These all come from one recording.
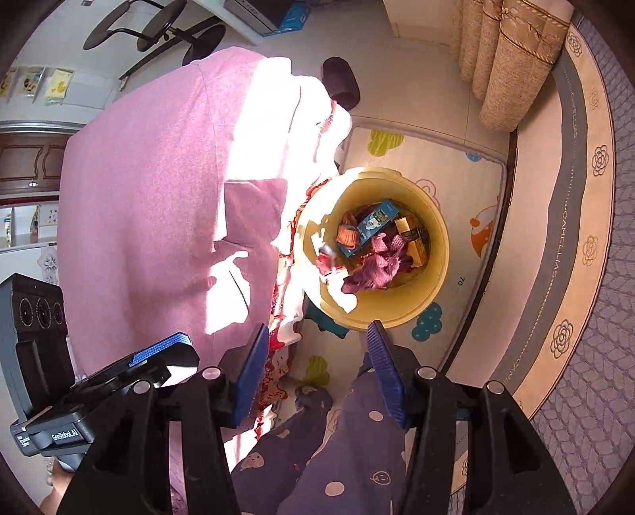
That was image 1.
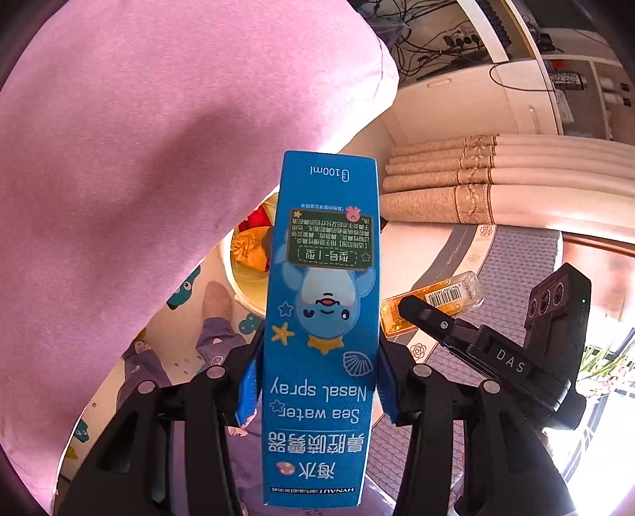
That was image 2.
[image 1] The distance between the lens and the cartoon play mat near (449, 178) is 567 millimeters.
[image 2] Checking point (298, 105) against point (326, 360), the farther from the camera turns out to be point (298, 105).
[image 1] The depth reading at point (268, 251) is 401 millimeters.
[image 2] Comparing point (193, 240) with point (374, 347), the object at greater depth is point (193, 240).
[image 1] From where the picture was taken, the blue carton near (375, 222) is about 581 millimeters away.
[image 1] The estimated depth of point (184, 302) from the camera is 288 millimeters.
